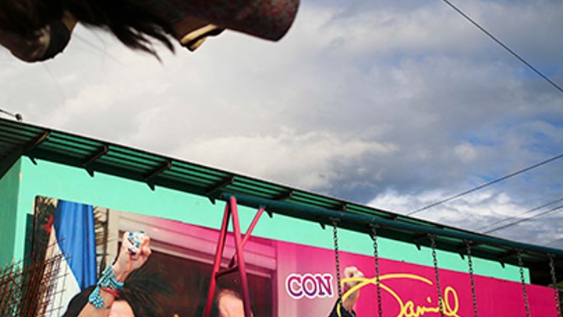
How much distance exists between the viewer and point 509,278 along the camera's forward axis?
1367 cm

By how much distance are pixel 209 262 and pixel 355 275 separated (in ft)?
6.36

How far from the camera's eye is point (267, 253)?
30.5ft

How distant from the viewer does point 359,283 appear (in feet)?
32.7

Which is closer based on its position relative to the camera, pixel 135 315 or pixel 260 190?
pixel 135 315

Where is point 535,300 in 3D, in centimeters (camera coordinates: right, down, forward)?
(353, 198, 1190)

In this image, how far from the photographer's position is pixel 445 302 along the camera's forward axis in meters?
10.7

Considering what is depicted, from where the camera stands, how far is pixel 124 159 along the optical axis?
9.14 meters

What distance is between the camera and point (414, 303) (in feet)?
34.3

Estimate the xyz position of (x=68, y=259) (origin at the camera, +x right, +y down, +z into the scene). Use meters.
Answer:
(-2.10, 1.00, 8.05)

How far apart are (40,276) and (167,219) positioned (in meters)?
2.15

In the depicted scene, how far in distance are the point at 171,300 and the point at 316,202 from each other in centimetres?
289

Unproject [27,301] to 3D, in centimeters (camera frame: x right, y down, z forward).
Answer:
(-214, 121, 685)

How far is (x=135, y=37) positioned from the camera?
5.62ft

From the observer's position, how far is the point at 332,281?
9.83m

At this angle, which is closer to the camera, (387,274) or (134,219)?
(134,219)

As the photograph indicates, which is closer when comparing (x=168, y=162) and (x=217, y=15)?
(x=217, y=15)

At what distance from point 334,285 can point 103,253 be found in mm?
2959

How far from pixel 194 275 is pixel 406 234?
433 centimetres

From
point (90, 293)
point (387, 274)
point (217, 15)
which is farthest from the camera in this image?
point (387, 274)

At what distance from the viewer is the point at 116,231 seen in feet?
27.6

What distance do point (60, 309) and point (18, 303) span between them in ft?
2.86

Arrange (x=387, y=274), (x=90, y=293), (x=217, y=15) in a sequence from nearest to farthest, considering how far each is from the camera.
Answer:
(x=217, y=15) < (x=90, y=293) < (x=387, y=274)
